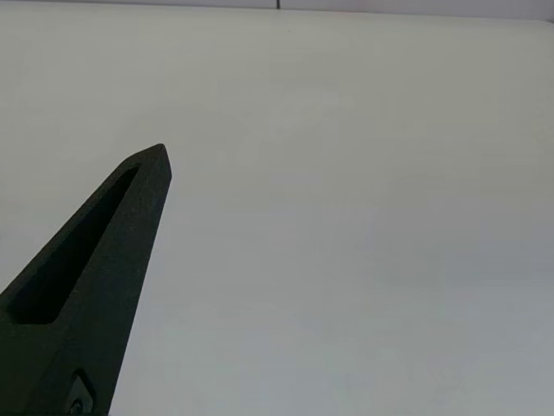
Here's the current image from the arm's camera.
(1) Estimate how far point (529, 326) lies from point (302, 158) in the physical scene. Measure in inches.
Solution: Approximately 9.1 in.
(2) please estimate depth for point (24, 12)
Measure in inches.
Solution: Approximately 27.8 in.
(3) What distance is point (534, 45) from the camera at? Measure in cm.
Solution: Approximately 62.0 cm.
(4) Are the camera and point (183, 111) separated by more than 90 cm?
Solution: No.
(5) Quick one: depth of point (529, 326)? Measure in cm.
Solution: Approximately 33.9 cm.
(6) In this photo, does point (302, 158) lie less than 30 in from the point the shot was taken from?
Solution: Yes.
